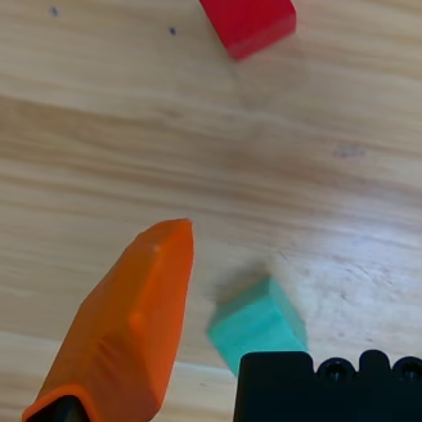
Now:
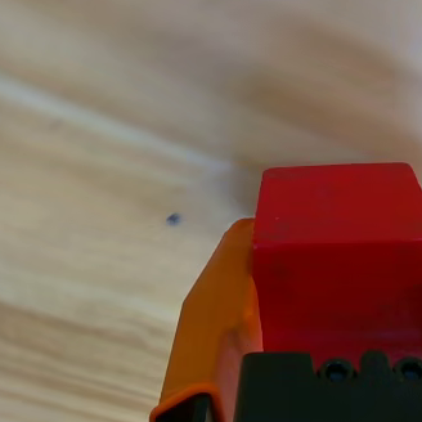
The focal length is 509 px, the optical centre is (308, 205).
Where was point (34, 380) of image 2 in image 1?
[98, 174]
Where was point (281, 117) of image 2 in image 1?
out of view
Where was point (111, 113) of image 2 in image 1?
out of view
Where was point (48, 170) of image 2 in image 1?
[105, 14]
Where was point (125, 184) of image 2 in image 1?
[145, 14]
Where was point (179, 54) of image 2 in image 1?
out of view
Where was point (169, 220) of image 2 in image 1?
[170, 32]
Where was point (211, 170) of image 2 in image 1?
out of view
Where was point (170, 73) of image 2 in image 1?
out of view
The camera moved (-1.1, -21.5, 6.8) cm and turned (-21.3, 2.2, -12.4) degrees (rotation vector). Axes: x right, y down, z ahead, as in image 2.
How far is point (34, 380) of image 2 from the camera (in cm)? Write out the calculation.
Match in image 1: (98, 174)
Lens distortion: too large to triangulate
Depth by eye ≈ 19.0 cm
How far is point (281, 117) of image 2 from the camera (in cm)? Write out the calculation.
Match in image 1: out of view, so can't triangulate
Depth by eye ≈ 14.2 cm
